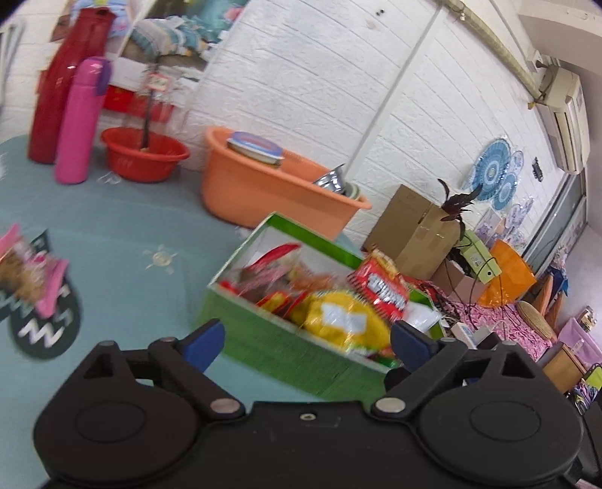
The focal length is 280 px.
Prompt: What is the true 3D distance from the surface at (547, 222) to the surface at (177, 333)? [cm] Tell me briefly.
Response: roughly 231.9 cm

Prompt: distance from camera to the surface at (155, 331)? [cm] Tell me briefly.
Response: Close to 21.3 cm.

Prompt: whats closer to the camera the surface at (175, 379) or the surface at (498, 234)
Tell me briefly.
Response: The surface at (175, 379), it seems.

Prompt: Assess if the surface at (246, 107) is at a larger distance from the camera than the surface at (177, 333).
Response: Yes.

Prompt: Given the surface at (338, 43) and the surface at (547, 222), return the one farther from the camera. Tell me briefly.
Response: The surface at (547, 222) sits farther back.

